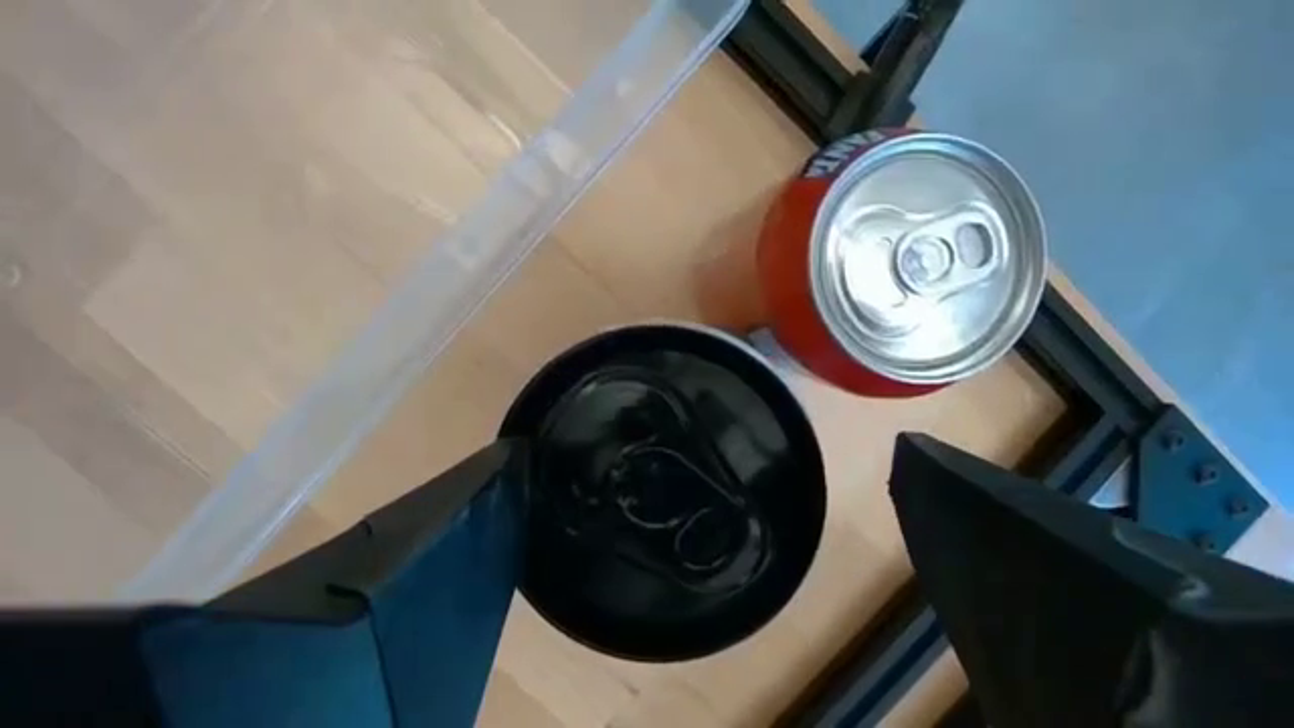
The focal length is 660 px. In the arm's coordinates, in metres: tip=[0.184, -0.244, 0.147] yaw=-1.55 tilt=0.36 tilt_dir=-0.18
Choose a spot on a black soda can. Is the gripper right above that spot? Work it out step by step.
Black soda can: at (664, 492)
Where the gripper would land: (706, 475)
Gap right in the picture ≈ -0.007 m
Gap up in the picture ≈ -0.003 m
Picture right, in the arm's axes = (cos(yaw), sin(yaw)) = (cos(-1.55), sin(-1.55)) = (0.021, -1.000)
Picture up, in the arm's axes = (-sin(yaw), cos(yaw)) = (1.000, 0.021)
Move = gap right × picture right + gap up × picture up = -0.007 × (0.021, -1.000) + (-0.003) × (1.000, 0.021) = (-0.003, 0.007) m
Goal = tip + move = (0.184, -0.244) + (-0.003, 0.007) = (0.181, -0.237) m
Length of the move = √((-0.003)² + 0.007²) = 0.008 m
Lined up (within 0.02 m)? 0.008 < 0.02, so yes
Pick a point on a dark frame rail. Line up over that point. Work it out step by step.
Dark frame rail: at (1092, 427)
Where the gripper would land: (706, 475)
Gap right in the picture ≈ 0.179 m
Gap up in the picture ≈ -0.007 m, after correcting for the viewing angle (in raw pixels, the point is above the landing spot)
Picture right, in the arm's axes = (cos(yaw), sin(yaw)) = (cos(-1.55), sin(-1.55)) = (0.021, -1.000)
Picture up, in the arm's axes = (-sin(yaw), cos(yaw)) = (1.000, 0.021)
Move = gap right × picture right + gap up × picture up = 0.179 × (0.021, -1.000) + (-0.007) × (1.000, 0.021) = (-0.003, -0.179) m
Goal = tip + move = (0.184, -0.244) + (-0.003, -0.179) = (0.181, -0.423) m
Length of the move = √((-0.003)² + (-0.179)²) = 0.179 m
Lined up before the move (within 0.02 m)? 0.179 ≥ 0.02, so no
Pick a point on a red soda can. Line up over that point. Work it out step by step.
Red soda can: at (920, 253)
Where the gripper would land: (706, 475)
Gap right in the picture ≈ 0.051 m
Gap up in the picture ≈ 0.042 m
Picture right, in the arm's axes = (cos(yaw), sin(yaw)) = (cos(-1.55), sin(-1.55)) = (0.021, -1.000)
Picture up, in the arm's axes = (-sin(yaw), cos(yaw)) = (1.000, 0.021)
Move = gap right × picture right + gap up × picture up = 0.051 × (0.021, -1.000) + 0.042 × (1.000, 0.021) = (0.043, -0.050) m
Goal = tip + move = (0.184, -0.244) + (0.043, -0.050) = (0.227, -0.294) m
Length of the move = √(0.043² + (-0.050)²) = 0.066 m
Lined up before the move (within 0.02 m)? 0.066 ≥ 0.02, so no
